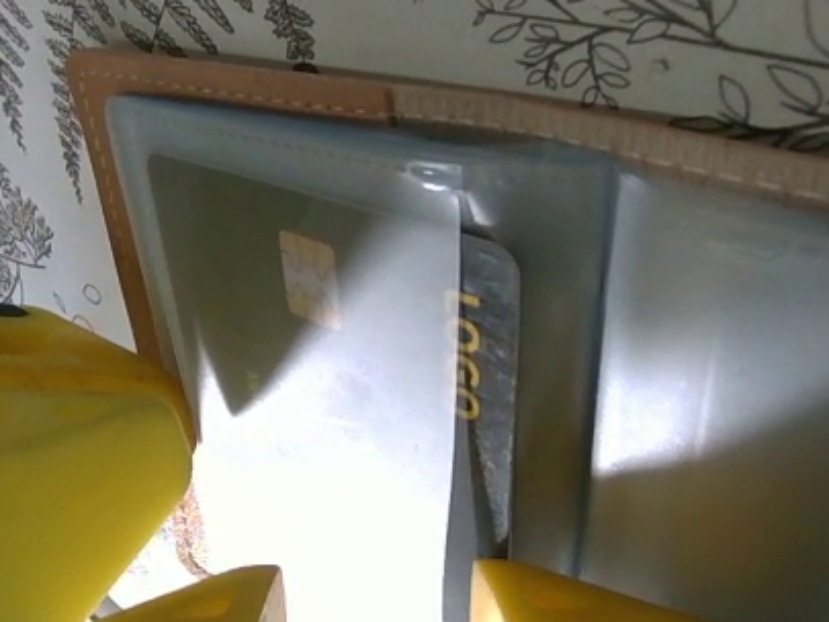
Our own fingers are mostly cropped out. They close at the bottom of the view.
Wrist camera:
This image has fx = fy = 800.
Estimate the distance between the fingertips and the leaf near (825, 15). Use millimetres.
74 millimetres
